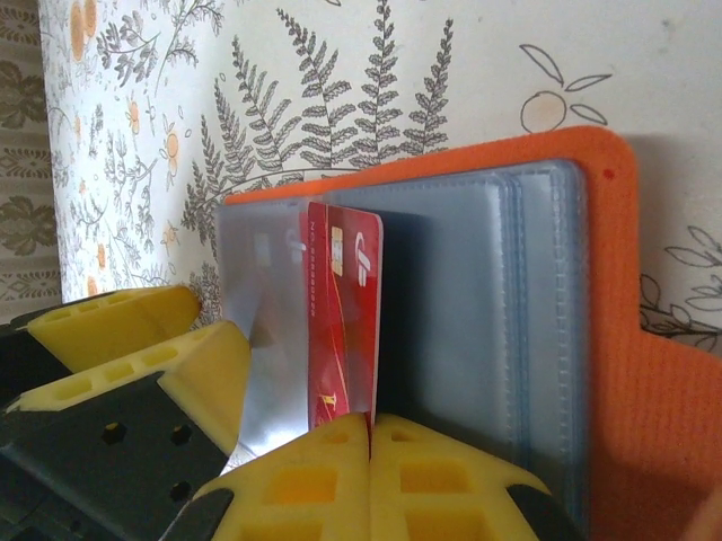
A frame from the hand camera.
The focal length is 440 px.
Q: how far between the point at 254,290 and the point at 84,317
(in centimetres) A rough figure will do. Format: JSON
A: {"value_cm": 8}
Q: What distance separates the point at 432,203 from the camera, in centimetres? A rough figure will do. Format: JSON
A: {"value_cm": 8}
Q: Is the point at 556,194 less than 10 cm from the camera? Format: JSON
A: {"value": true}
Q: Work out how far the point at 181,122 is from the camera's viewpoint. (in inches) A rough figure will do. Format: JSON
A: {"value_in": 8}
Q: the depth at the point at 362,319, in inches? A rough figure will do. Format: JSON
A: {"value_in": 3}
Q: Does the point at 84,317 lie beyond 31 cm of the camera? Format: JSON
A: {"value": false}
